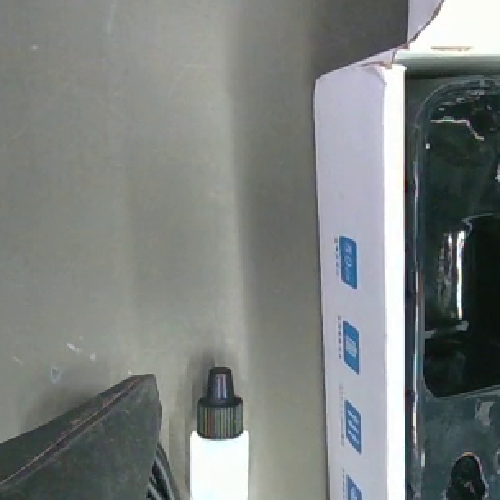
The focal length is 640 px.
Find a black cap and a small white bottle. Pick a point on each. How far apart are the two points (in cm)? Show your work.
Black cap: at (218, 410), depth ~ 22.0 cm
Small white bottle: at (218, 443), depth ~ 22.2 cm
Difference in the image plane ~ 1.2 cm
Depth difference = 22.2 - 22.0 = 0.2 cm
Total distance = sqrt(difference in the image plane**2 + depth difference**2) = sqrt(1.2**2 + 0.2**2) = 1.2 cm
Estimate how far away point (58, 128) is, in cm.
19.5
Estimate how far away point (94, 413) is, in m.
0.115
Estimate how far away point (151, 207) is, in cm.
21.1
